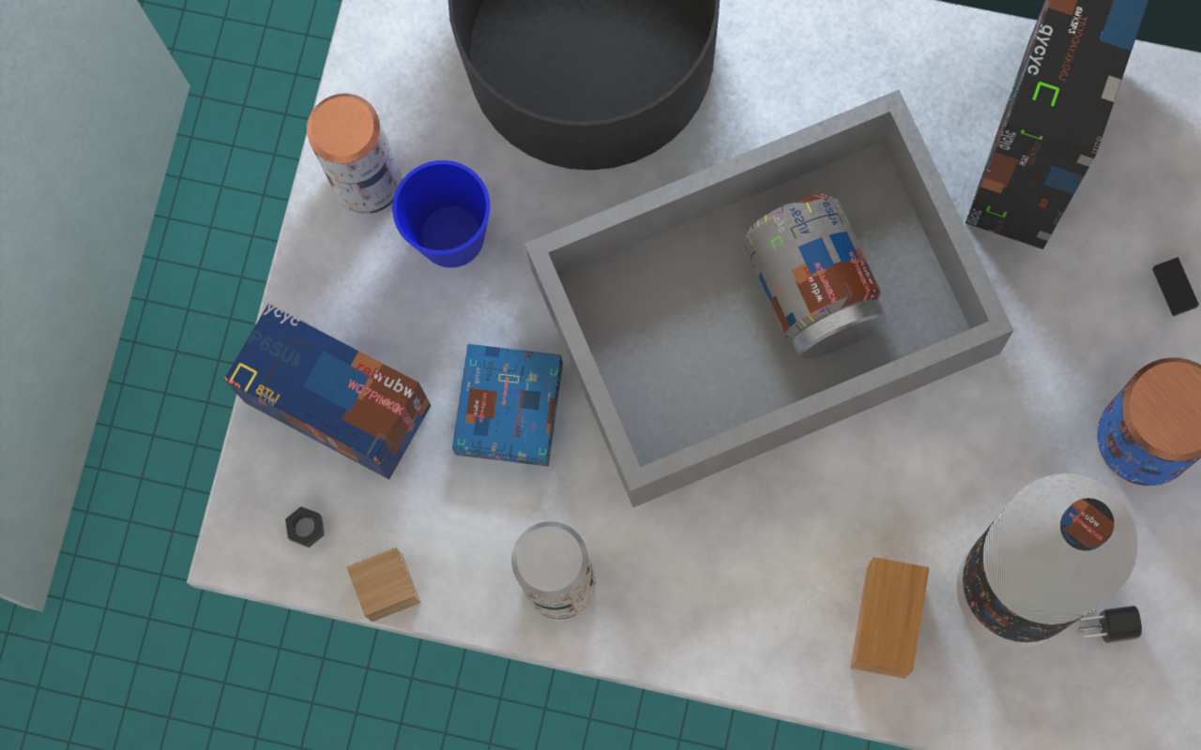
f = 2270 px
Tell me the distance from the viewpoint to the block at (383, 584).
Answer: roughly 1.65 m
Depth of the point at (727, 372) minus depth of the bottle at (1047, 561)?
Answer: roughly 0.30 m
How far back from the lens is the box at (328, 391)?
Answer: roughly 1.64 m
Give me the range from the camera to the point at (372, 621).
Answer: roughly 1.68 m
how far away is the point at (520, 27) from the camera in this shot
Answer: roughly 1.78 m
